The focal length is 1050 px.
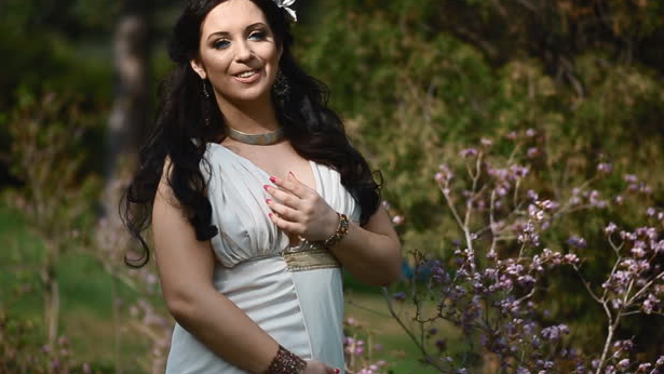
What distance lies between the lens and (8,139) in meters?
13.9

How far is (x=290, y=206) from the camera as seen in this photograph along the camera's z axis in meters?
2.63

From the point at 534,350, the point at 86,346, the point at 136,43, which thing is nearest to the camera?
the point at 534,350

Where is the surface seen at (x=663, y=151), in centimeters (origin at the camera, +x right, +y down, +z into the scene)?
(149, -16, 478)

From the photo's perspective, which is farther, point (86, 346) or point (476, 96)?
point (86, 346)

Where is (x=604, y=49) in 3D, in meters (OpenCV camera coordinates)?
(1.31, -0.66, 5.11)

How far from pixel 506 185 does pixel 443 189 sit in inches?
10.8

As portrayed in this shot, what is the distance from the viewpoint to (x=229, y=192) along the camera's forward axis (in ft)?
8.68

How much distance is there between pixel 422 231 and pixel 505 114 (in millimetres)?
646

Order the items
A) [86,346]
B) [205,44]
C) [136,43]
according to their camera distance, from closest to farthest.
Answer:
[205,44]
[86,346]
[136,43]

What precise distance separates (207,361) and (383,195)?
2.13 metres

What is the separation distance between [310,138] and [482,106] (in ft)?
7.58

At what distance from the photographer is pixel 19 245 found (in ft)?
21.3

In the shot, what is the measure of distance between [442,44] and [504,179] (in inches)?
45.9

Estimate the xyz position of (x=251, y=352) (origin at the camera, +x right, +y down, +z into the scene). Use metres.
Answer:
(-0.20, 0.40, 2.55)

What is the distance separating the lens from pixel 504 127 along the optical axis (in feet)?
15.3

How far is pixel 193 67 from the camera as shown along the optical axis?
9.49ft

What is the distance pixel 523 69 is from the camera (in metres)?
4.81

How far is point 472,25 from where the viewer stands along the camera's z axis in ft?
18.2

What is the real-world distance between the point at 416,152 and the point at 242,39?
213 cm

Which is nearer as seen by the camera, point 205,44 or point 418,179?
point 205,44

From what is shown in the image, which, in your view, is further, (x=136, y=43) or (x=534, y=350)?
(x=136, y=43)

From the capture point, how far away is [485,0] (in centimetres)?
521
